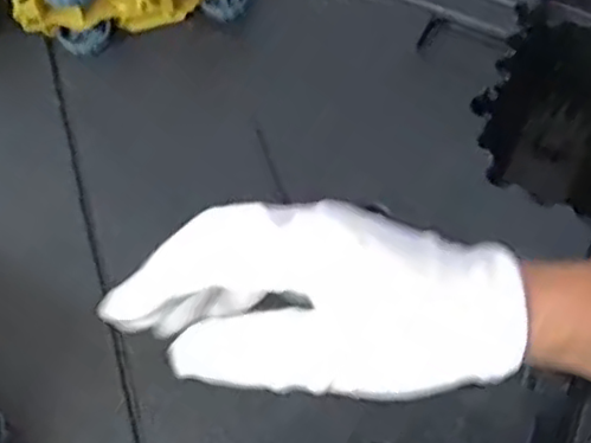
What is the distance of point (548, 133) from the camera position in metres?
0.672

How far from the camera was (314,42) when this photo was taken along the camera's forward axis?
586 mm

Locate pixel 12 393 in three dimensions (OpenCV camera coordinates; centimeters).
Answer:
(-16.9, 10.2, 47.4)

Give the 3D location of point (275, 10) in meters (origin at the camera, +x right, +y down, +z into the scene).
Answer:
(-0.015, -0.168, 0.597)

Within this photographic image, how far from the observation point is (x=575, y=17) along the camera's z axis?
0.618 metres

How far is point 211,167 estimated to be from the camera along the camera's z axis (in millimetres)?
541

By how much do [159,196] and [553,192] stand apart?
342mm

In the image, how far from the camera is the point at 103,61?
577mm

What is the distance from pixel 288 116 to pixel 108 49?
0.489 ft

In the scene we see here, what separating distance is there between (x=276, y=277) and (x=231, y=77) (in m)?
0.320

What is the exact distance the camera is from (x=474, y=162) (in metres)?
0.537

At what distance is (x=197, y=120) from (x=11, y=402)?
0.221 metres

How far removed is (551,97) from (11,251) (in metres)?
0.449

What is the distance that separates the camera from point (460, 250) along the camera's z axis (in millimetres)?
295

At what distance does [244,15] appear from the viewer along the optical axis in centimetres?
59.9

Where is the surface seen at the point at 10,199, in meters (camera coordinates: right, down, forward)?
(-0.194, -0.016, 0.531)

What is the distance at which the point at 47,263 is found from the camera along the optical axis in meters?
0.513

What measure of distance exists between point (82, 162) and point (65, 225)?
4.8 cm
